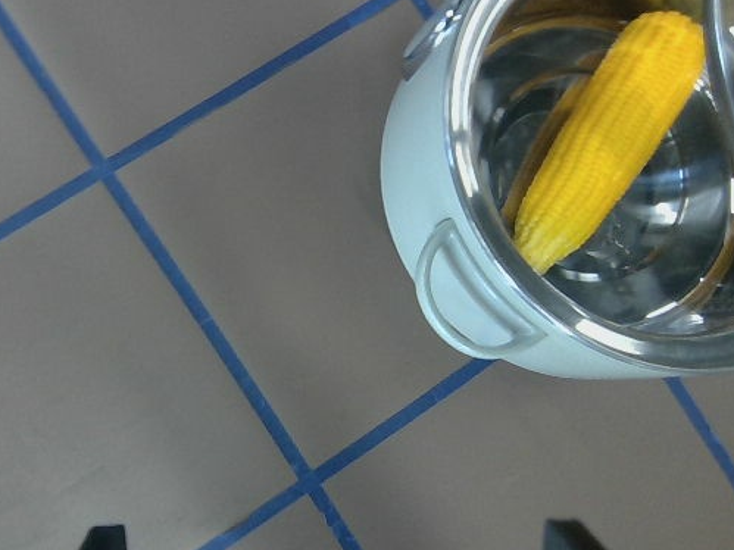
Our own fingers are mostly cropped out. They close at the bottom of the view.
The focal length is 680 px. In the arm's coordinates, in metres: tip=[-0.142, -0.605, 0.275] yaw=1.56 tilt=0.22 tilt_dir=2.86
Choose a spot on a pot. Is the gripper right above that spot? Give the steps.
Pot: at (464, 240)
Spot straight below the gripper: (271, 431)
Error right in the picture ≈ 0.082 m
Error up in the picture ≈ 0.096 m
Picture right, in the arm's axes = (cos(yaw), sin(yaw)) = (cos(1.56), sin(1.56)) = (0.011, 1.000)
Picture up, in the arm's axes = (-sin(yaw), cos(yaw)) = (-1.000, 0.011)
Move = error right · picture right + error up · picture up = 0.082 · (0.011, 1.000) + 0.096 · (-1.000, 0.011) = (-0.095, 0.083) m
New position = tip + move = (-0.142, -0.605) + (-0.095, 0.083) = (-0.237, -0.522) m
Distance to move = √((-0.095)² + 0.083²) = 0.126 m
Lined up (within 0.02 m)? 0.126 ≥ 0.02, so no
